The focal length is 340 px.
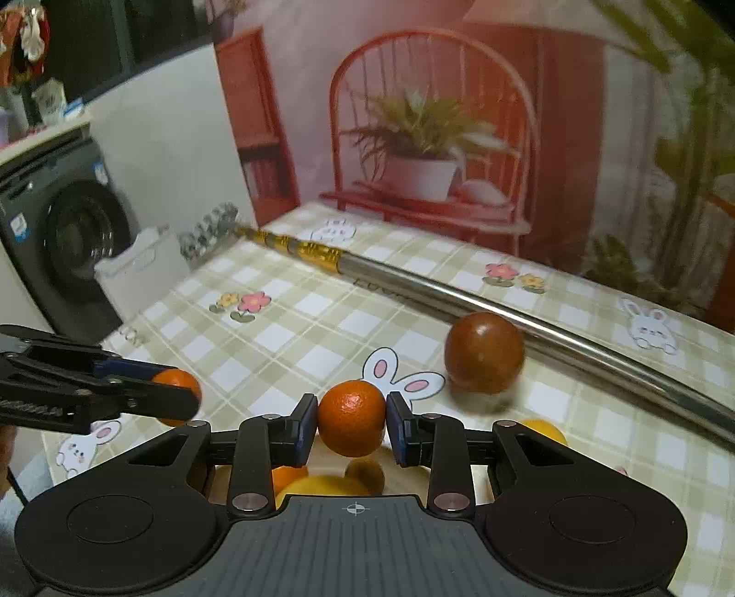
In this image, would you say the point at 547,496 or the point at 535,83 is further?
the point at 535,83

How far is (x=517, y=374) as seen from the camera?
237 millimetres

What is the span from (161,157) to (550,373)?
1464mm

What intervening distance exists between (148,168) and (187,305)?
3.737ft

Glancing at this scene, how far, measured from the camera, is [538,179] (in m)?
0.477

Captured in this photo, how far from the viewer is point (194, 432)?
82 millimetres

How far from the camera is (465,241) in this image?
627 mm

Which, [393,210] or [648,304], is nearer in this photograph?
[648,304]

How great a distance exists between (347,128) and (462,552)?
2.321 ft

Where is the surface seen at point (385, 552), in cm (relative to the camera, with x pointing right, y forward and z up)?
(0.5, 4.4, -3.6)

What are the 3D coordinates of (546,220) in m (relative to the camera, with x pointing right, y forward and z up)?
(0.338, 0.514, 0.177)

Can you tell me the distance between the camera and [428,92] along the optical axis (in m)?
0.480

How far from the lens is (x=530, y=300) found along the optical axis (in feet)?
1.120

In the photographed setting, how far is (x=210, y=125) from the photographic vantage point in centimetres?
106.3

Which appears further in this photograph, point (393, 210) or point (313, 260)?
point (393, 210)

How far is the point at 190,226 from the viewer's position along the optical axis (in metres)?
1.292

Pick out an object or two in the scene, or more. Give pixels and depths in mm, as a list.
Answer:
- glossy reddish-brown round fruit [483, 351]: 234 mm
- smaller smooth orange mandarin [351, 425]: 127 mm

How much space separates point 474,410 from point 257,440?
21.1 cm
